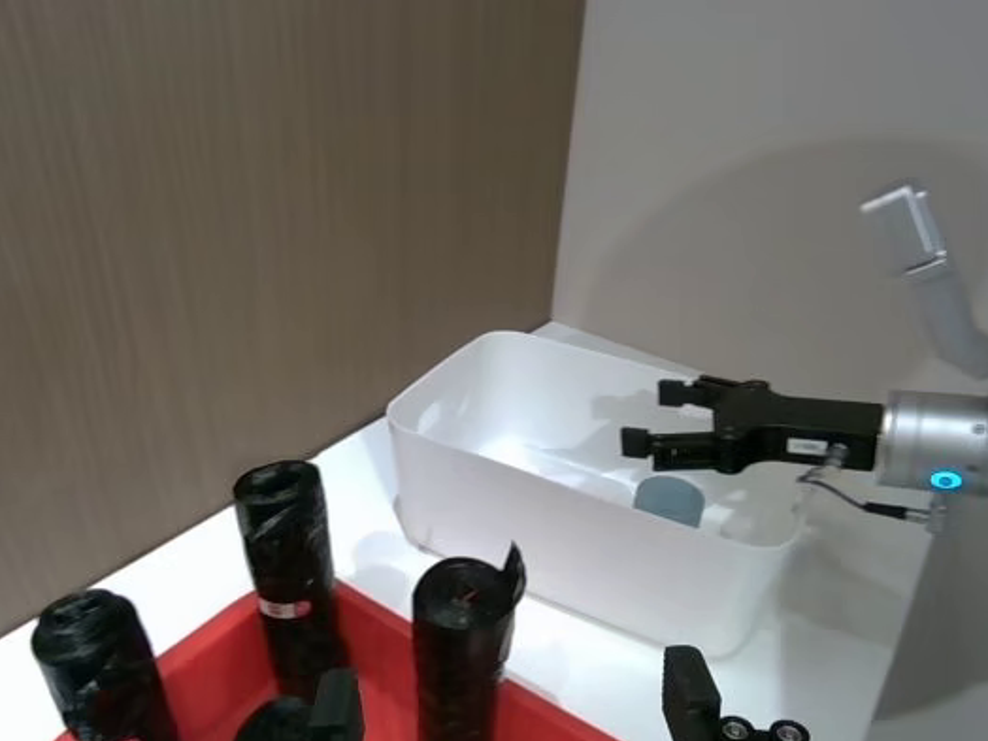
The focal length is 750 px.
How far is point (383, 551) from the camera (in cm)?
59.1
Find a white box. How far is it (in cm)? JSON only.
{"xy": [506, 434], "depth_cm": 70.9}
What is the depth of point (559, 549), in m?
0.508
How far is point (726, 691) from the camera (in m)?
0.487
